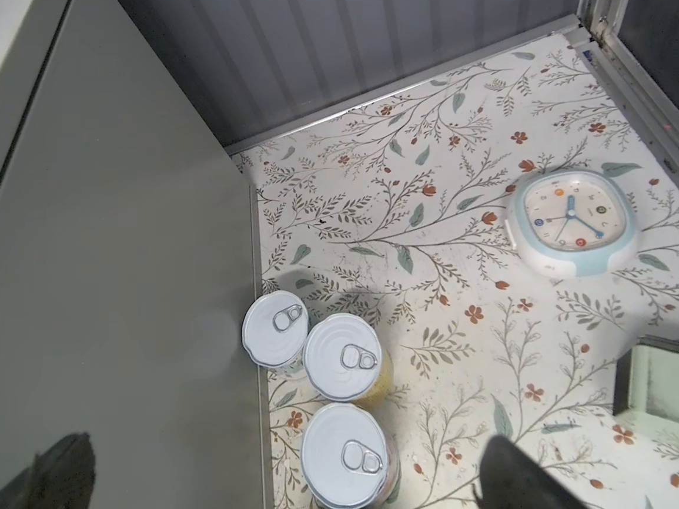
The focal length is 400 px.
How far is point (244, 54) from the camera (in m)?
0.56
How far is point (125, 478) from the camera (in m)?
0.23
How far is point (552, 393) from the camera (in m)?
0.34
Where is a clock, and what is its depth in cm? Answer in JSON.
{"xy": [571, 220], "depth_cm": 37.6}
